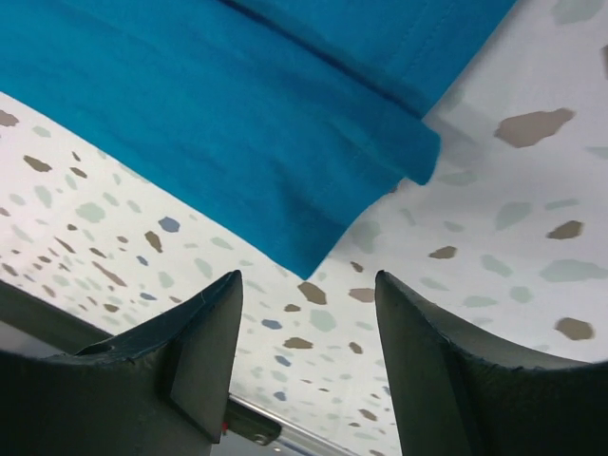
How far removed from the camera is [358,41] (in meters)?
0.121

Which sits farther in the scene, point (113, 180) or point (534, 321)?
point (113, 180)

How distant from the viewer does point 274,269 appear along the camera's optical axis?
22.4cm

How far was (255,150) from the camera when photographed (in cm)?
16.5

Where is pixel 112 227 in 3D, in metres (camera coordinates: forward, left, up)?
(0.248, 0.133, 0.004)

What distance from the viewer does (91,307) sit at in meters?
0.353

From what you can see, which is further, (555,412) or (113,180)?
(113,180)

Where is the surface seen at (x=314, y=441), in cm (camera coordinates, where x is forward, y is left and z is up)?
(40.8, -0.4, -22.8)

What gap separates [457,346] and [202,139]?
0.140 metres

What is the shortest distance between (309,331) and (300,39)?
0.188m

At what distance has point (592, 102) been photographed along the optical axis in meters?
0.114

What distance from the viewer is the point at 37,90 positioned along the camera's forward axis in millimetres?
180

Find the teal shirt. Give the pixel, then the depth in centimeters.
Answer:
(238,114), 15.4 centimeters

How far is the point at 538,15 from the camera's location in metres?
0.104

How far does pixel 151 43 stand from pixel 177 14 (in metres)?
0.019

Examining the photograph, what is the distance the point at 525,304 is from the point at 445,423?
0.133m

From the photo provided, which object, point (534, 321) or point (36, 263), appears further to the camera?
point (36, 263)

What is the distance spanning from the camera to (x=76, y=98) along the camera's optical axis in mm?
176
